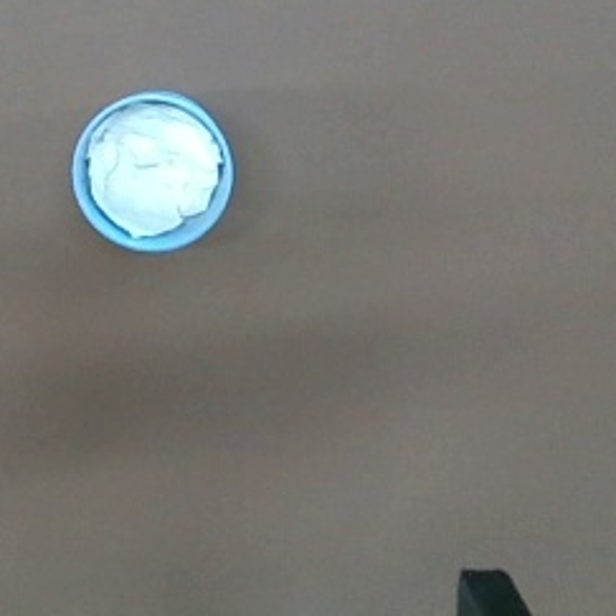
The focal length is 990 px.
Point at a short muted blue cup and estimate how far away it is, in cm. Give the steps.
Position in the image: (193, 229)
Edge pixels: (96, 228), (209, 115)
Size in the image = √((209 − 96)² + (228 − 115)²) = 160 px
Physical size ≈ 8.2 cm
Depth = focal length × physical size ÷ size in the image = 990 × 8.2 ÷ 160 = 50.7 cm
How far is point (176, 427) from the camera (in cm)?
62.9
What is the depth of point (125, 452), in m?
0.63
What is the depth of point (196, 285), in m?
0.61
